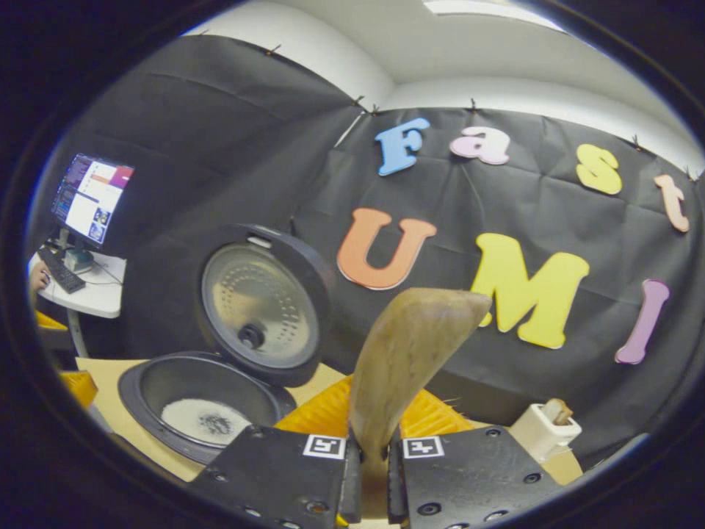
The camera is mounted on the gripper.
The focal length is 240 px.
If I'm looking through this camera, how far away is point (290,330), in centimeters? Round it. 29 centimeters.
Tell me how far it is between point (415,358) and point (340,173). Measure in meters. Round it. 1.18 meters.
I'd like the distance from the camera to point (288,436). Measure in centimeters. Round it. 6 centimeters.
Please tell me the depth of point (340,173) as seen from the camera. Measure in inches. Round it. 44 inches.
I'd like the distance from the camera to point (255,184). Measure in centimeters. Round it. 96 centimeters.
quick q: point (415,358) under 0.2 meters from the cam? Yes.
